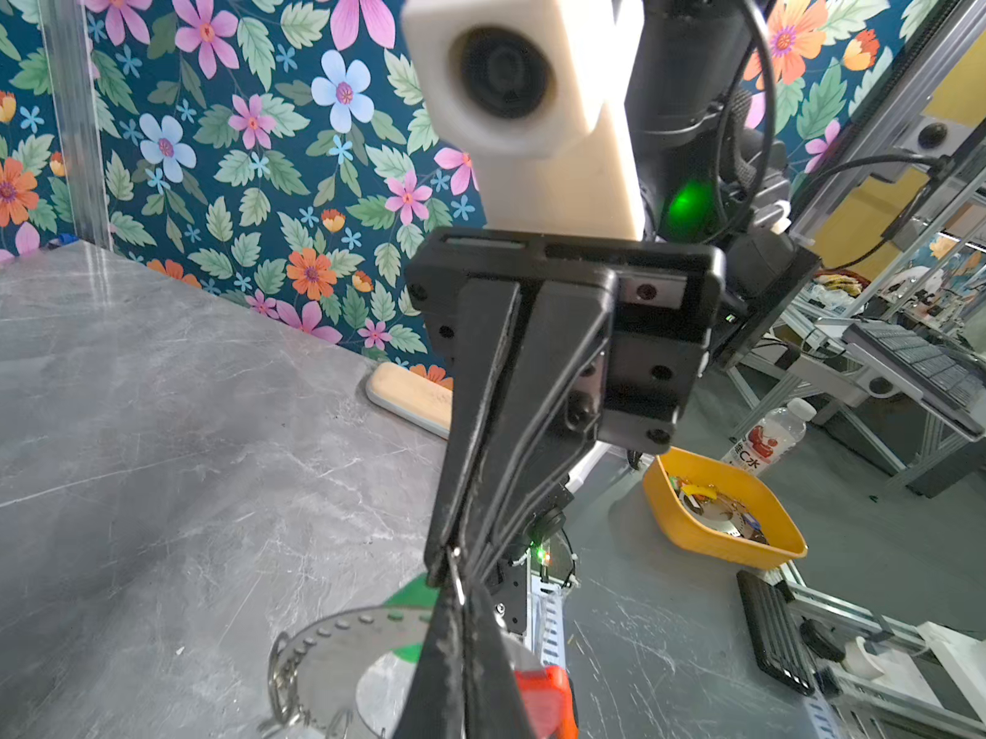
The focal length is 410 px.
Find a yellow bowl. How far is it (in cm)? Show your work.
Position in the image: (694, 468)
Edges: (643, 487), (801, 536)
Size in the image = √((801 - 643)² + (536 - 487)²) = 165 px
Physical size ≈ 26.3 cm
Distance from the camera = focal length · physical size / size in the image = 410 · 26.3 / 165 = 65.4 cm
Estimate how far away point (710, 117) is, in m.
0.18
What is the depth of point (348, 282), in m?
0.72
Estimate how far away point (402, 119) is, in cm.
58.1
